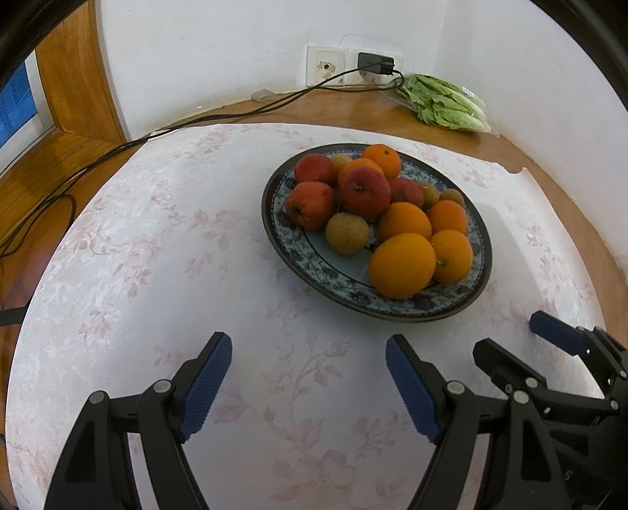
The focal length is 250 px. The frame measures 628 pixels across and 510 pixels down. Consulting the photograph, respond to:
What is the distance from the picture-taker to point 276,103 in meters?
0.348

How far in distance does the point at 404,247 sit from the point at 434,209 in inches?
2.39

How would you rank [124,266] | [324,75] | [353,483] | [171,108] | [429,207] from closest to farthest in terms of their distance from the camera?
1. [353,483]
2. [124,266]
3. [429,207]
4. [171,108]
5. [324,75]

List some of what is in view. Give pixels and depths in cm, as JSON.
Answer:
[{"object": "white floral tablecloth", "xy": [156, 253], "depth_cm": 15.3}]

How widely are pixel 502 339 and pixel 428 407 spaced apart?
0.121 metres

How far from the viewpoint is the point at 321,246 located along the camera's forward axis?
0.523 feet

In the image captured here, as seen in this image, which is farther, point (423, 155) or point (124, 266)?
point (423, 155)

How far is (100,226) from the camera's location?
0.165 metres

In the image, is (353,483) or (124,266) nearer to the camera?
(353,483)

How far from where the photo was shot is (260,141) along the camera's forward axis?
0.261 m

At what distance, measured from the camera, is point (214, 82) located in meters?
0.311

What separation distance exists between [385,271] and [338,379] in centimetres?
6.0

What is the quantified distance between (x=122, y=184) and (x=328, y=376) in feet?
0.883

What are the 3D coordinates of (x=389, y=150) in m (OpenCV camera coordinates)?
(0.063, -0.089, 0.192)

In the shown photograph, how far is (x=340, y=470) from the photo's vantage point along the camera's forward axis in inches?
3.40

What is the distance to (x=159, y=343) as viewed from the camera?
0.383 ft

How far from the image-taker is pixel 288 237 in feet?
0.510

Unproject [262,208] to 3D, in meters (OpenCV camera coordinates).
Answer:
(-0.033, -0.030, 0.158)
